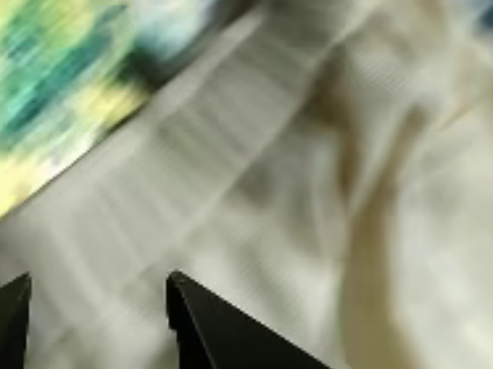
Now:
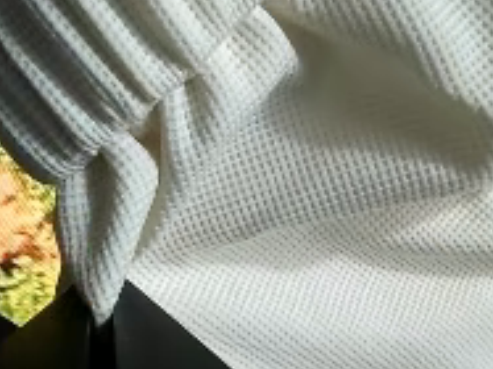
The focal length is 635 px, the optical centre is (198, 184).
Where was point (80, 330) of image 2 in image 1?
on the gripper
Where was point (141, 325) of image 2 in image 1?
on the gripper
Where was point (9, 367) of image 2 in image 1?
on the gripper
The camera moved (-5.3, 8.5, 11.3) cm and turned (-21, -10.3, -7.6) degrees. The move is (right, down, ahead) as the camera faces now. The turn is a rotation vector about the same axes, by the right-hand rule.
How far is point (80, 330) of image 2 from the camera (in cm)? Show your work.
In image 1: it moves with the camera, so can't triangulate
Depth by eye ≈ 12.6 cm
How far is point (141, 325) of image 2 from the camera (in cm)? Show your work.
In image 1: it moves with the camera, so can't triangulate
Depth by eye ≈ 12.7 cm
